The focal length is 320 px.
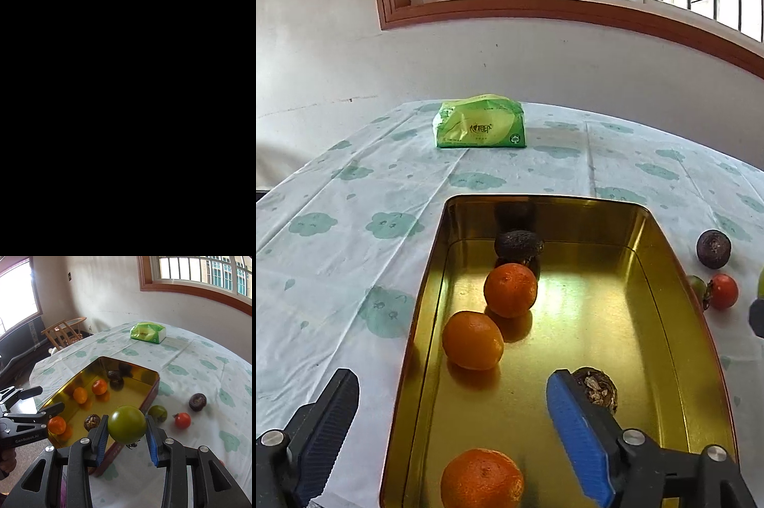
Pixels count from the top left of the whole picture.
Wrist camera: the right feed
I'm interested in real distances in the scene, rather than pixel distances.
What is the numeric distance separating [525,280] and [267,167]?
1748mm

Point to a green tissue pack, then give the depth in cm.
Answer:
[480,123], 43.9 cm

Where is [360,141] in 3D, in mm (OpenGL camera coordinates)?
(-259, 209, -500)

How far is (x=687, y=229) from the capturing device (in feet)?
1.084

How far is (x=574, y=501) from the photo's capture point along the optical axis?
13.2cm

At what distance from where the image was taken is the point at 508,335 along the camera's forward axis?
21.5 cm

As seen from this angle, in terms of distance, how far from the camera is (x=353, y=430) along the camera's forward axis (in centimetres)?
15.3

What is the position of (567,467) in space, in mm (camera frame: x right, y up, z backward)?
(38, -118, -148)

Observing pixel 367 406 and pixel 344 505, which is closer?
pixel 344 505

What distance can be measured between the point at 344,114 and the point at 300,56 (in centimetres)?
33.5

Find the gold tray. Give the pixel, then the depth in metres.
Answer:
[697,312], 0.178 metres

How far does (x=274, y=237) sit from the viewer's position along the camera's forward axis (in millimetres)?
294

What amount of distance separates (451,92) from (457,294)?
2.844 feet

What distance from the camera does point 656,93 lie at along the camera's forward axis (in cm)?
74.6

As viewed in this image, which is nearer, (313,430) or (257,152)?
(313,430)

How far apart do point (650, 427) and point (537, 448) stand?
0.076m

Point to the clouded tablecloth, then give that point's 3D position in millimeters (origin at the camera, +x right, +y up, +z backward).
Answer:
[290,271], at (-211, -12, -253)

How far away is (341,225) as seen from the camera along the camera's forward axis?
308mm

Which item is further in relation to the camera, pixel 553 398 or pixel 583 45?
pixel 583 45

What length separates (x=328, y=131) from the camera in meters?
1.085
